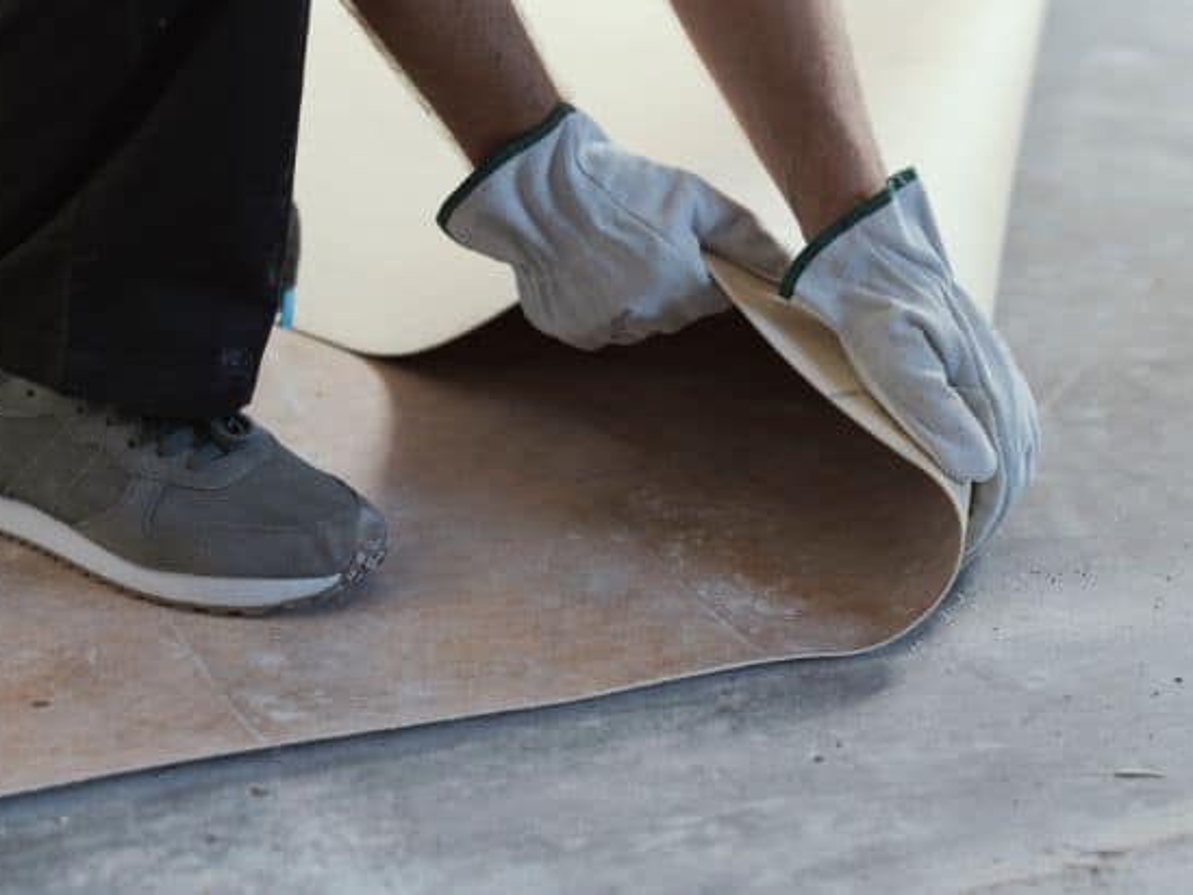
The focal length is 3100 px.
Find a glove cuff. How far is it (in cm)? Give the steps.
Location: (844, 229)
Endpoints: (779, 290), (911, 168)
Span in pixels = √((911 − 779)² + (290 − 168)²) = 180 px
Real span ≈ 10.0 cm
Depth = focal length × real span / span in pixels = 3100 × 10.0 / 180 = 172.2 cm
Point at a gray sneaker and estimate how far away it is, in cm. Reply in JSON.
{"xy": [131, 487], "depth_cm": 169.1}
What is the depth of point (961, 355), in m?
1.719
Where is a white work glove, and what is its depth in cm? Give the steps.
Location: (924, 344)
Endpoints: (846, 218), (1015, 500)
Span in pixels = √((1015 − 846)² + (500 − 218)²) = 329 px
Real span ≈ 18.3 cm
Depth = focal length × real span / span in pixels = 3100 × 18.3 / 329 = 172.4 cm
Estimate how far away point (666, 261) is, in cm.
176.0
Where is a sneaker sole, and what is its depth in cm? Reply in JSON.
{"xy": [114, 563], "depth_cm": 168.9}
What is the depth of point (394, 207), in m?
2.197
